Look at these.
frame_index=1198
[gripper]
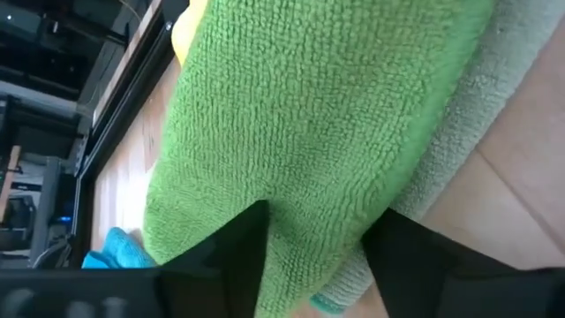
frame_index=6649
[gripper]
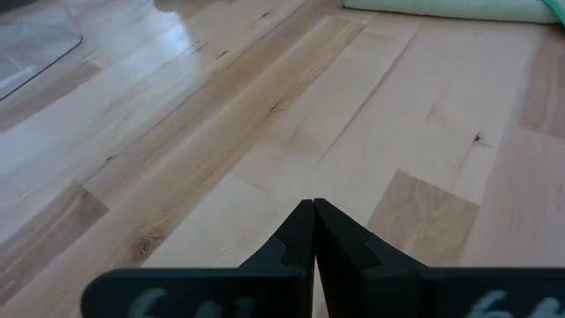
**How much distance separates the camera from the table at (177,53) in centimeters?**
26.8 cm.

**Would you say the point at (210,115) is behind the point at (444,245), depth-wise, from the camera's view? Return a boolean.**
True

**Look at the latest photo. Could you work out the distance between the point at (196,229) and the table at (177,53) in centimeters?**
18.6 cm.

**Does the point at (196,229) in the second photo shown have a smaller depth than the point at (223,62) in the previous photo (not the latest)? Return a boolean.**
False

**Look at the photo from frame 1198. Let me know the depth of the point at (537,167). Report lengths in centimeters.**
8.7 cm.

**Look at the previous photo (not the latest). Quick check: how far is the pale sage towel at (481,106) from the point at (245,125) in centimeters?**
8.0 cm.

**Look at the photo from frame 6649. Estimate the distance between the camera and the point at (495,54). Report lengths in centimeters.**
23.3 cm.

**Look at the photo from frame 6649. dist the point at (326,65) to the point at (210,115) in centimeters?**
10.4 cm.

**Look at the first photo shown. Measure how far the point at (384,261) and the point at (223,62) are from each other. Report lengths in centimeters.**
7.8 cm.

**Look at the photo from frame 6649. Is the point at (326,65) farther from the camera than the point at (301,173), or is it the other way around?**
The point at (326,65).

